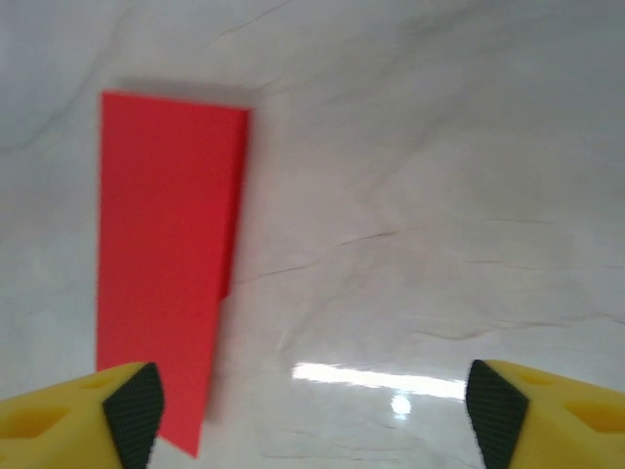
What's farther from the viewpoint: point (28, 398) or the folded sheet located at (166, 254)?
folded sheet located at (166, 254)
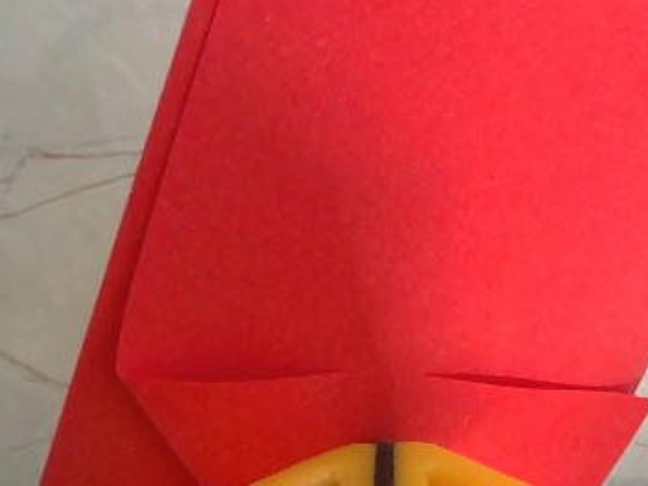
What's farther from the viewpoint: the paper located at (499, 95) or point (643, 357)?
point (643, 357)
